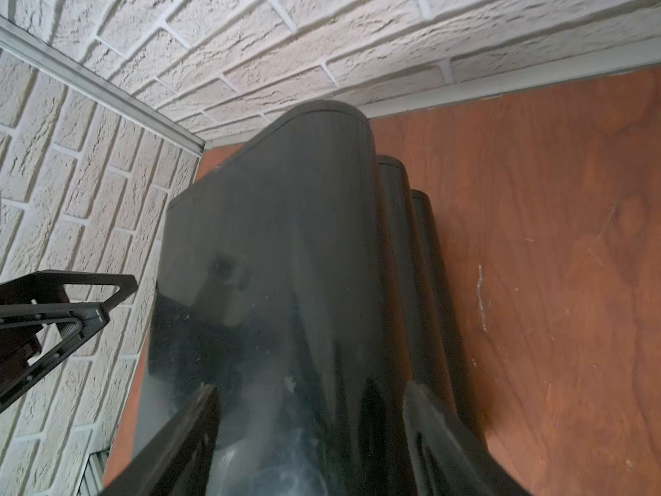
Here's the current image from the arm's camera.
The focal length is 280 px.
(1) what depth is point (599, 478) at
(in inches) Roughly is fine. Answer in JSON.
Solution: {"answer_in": 8}
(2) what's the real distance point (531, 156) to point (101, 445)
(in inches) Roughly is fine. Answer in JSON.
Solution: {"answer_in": 38}
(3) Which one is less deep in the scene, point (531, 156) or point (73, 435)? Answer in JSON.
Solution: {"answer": "point (531, 156)"}
